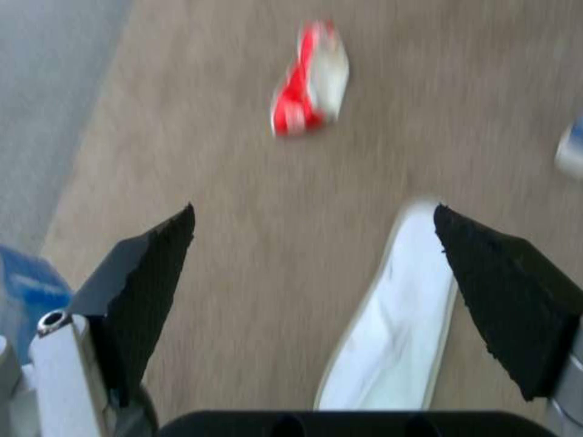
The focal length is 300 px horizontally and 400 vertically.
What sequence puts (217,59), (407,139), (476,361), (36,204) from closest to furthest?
(476,361) → (407,139) → (217,59) → (36,204)

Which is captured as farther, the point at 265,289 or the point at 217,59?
the point at 217,59

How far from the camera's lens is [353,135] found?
0.442 meters

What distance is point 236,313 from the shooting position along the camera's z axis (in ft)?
1.443

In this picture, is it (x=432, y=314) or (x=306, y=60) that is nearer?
(x=432, y=314)

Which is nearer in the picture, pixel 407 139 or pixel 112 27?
pixel 407 139

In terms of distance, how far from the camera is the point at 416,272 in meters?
0.327

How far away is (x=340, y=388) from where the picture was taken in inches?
12.79

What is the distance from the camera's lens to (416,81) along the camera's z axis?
0.424 m

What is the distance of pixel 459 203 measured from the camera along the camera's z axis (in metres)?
0.356

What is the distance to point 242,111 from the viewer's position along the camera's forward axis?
1.815 feet

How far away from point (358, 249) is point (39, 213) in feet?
2.779

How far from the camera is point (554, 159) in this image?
32.7 cm

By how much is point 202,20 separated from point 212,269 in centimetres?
47.6

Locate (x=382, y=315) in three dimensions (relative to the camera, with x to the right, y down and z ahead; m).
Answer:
(0.103, 0.081, 0.325)

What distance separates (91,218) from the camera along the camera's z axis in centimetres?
65.1

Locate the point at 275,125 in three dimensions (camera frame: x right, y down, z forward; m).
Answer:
(-0.024, -0.114, 0.480)

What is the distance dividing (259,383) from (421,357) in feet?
0.687

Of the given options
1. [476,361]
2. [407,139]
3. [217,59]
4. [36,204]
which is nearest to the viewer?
[476,361]

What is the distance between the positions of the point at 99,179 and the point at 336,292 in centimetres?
59.9

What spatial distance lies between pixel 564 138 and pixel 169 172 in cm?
60.8

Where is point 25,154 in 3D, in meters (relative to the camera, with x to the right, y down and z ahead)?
(-0.819, -0.149, 0.900)

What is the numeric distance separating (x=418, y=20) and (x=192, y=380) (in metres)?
0.540
